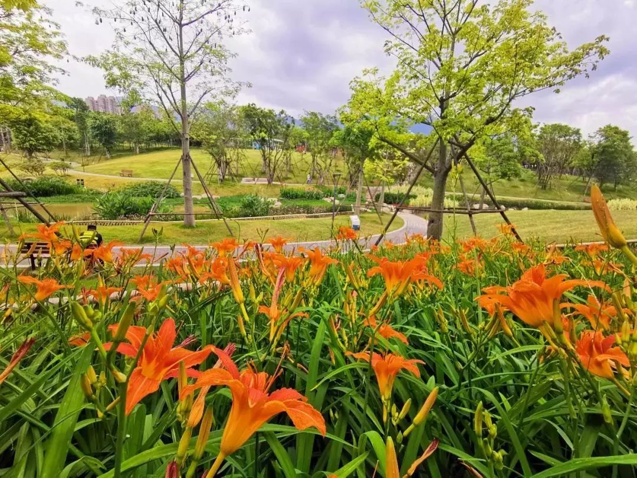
the orange daylily flower at (536, 294) camera depth	36.7 centimetres
